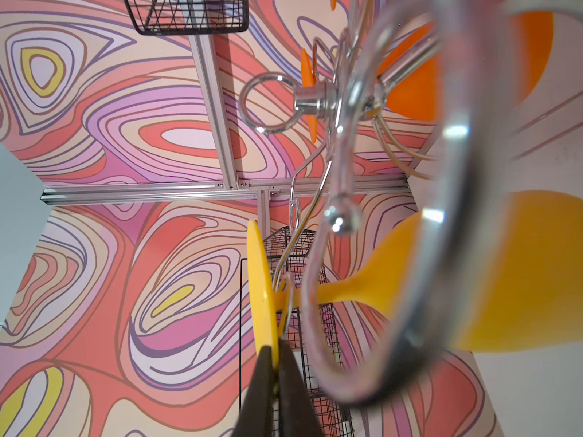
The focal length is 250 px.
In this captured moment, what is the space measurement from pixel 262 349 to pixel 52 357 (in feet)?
2.094

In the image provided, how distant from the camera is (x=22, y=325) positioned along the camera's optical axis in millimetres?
475

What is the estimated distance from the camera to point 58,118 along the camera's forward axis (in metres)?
0.453

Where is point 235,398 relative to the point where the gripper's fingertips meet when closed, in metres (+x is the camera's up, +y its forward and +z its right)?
(-0.268, 0.363, -0.098)

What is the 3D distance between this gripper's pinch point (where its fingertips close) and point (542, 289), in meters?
0.115

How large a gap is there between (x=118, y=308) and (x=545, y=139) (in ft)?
2.549

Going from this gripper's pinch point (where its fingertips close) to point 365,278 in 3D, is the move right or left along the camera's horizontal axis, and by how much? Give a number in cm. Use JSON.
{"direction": "right", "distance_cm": 4.4}

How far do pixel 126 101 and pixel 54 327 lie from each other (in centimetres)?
46.7

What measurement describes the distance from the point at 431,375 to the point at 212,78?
65.5cm

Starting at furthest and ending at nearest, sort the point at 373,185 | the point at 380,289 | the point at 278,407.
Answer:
the point at 373,185
the point at 380,289
the point at 278,407

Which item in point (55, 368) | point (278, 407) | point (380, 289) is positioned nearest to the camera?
point (278, 407)

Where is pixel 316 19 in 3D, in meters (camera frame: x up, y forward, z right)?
(0.282, 0.375, 0.036)

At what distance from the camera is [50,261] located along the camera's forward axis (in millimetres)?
540

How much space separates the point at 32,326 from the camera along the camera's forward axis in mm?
476

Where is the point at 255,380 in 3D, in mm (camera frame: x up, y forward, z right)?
(-45, 73, -11)

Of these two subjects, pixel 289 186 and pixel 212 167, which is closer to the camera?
pixel 212 167

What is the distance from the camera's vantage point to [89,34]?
0.352m

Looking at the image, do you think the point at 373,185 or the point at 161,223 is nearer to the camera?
the point at 161,223

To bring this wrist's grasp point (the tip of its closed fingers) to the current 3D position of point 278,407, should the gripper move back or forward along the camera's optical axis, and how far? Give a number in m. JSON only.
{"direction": "back", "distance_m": 0.025}

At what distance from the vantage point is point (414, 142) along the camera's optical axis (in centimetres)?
59.8

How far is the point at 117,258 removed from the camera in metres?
0.557

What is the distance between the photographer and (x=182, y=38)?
0.372 meters

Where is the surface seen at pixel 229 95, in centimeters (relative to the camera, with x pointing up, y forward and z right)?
(21.9, 45.9, -12.0)

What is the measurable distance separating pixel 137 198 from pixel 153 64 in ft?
1.138

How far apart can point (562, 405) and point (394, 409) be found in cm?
23.6

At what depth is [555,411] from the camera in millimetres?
346

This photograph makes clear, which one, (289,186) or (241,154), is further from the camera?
(289,186)
